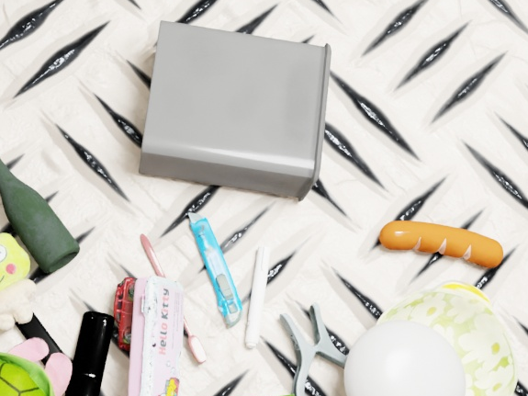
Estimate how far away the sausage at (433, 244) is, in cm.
110.2
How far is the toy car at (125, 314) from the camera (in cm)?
103.7
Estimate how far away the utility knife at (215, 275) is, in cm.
107.7
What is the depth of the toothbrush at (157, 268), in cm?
106.4
